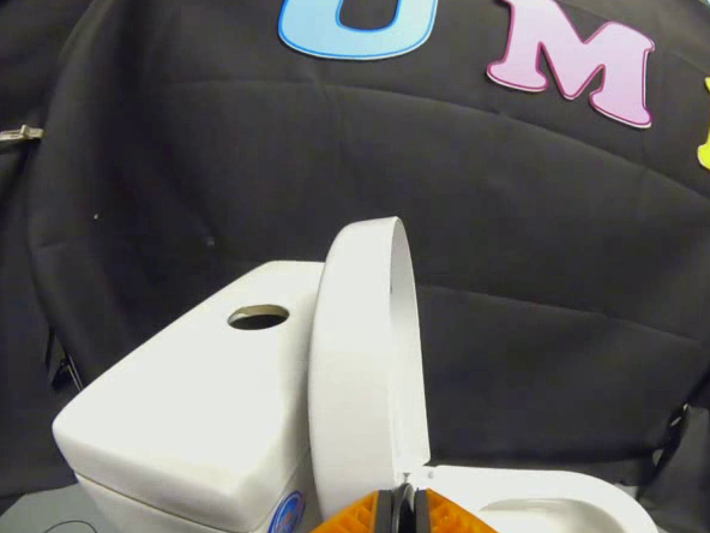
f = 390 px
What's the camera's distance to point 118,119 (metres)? 0.715 metres.
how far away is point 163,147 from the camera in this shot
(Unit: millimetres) 728 millimetres.
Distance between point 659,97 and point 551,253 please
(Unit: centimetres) 51.0 centimetres.
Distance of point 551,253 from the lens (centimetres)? 72.0 centimetres.
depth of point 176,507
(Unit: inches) 5.3 inches.
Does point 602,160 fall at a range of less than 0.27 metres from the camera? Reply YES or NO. NO.
